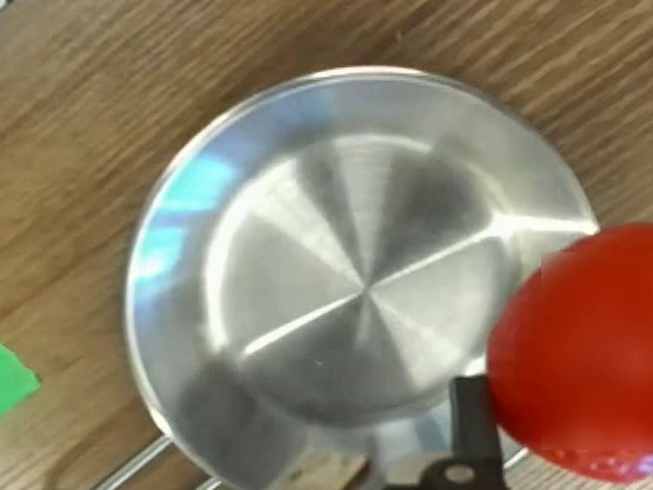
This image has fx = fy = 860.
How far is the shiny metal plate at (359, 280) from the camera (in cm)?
24.8
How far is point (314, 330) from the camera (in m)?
0.268
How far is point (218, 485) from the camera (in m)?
0.281
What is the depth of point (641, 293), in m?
0.155
